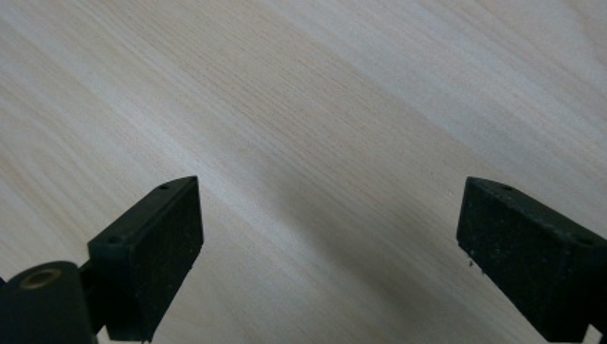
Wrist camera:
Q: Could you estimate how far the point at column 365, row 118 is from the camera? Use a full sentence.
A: The range from the camera to the point at column 365, row 118 is 130 millimetres.
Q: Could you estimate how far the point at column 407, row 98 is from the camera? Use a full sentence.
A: The range from the camera to the point at column 407, row 98 is 127 millimetres.
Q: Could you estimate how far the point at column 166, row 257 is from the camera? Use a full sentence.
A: The range from the camera to the point at column 166, row 257 is 73 millimetres.
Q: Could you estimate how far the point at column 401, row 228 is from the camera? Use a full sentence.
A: The range from the camera to the point at column 401, row 228 is 128 millimetres.
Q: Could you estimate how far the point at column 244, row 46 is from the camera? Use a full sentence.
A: The range from the camera to the point at column 244, row 46 is 140 millimetres.
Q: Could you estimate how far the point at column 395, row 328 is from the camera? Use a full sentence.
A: The range from the camera to the point at column 395, row 328 is 130 millimetres.
